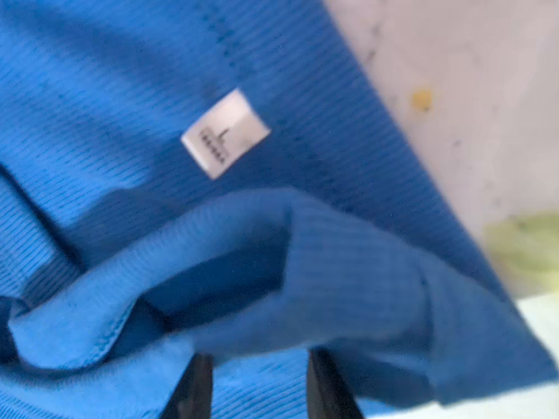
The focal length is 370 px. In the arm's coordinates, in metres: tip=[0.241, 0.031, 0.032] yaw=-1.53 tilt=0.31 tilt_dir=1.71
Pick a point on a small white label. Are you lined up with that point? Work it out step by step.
Small white label: pixel (225, 134)
Where the gripper would land: (277, 304)
Offset right in the picture ≈ -0.011 m
Offset up in the picture ≈ 0.053 m
Picture right, in the arm's axes = (cos(yaw), sin(yaw)) = (cos(-1.53), sin(-1.53)) = (0.041, -0.999)
Picture up, in the arm's axes = (-sin(yaw), cos(yaw)) = (0.999, 0.041)
Move = offset right * picture right + offset up * picture up = -0.011 * (0.041, -0.999) + 0.053 * (0.999, 0.041) = (0.052, 0.013) m
New position = tip + move = (0.241, 0.031) + (0.052, 0.013) = (0.293, 0.044) m
Distance to move = sqrt(0.052^2 + 0.013^2) = 0.054 m
Lined up (within 0.02 m)? 0.054 >= 0.02, so no
